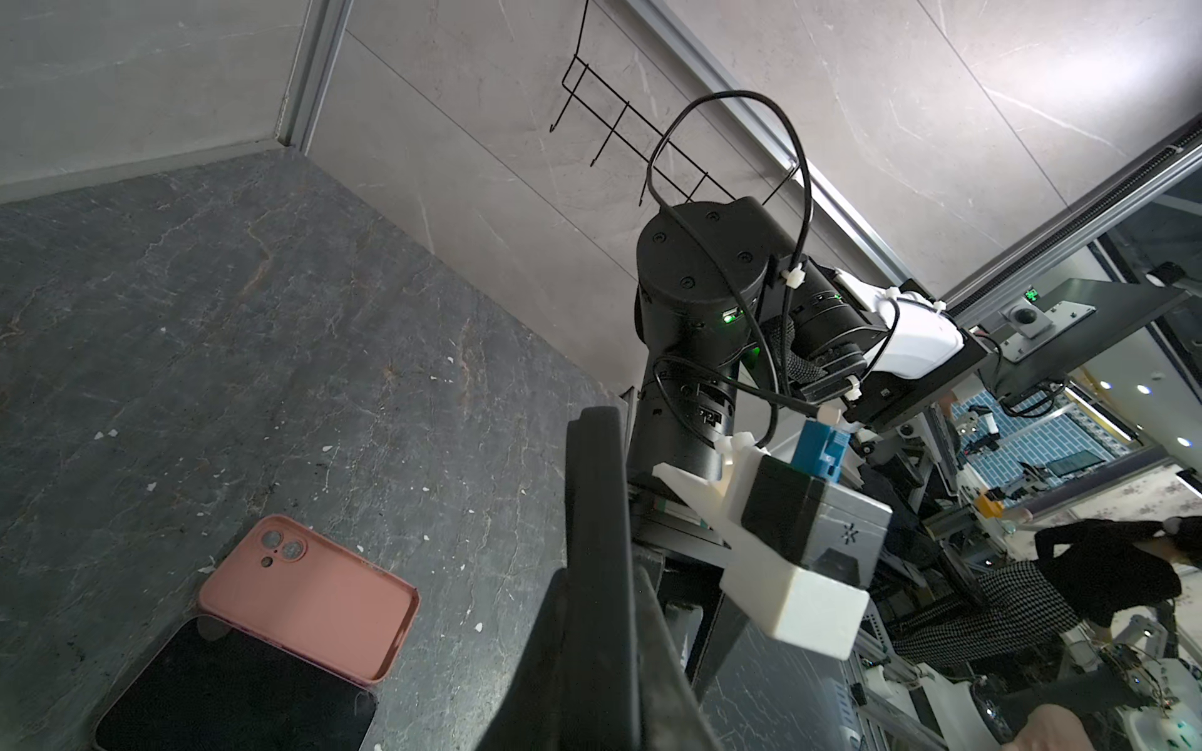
[INFO] nearest to cam (the pink phone case at (290, 587)|the black phone at (223, 692)): The black phone
[INFO] range the pink phone case at (290, 587) to the black phone at (223, 692): 7cm
[INFO] length estimate for the pink phone case at (290, 587): 15cm
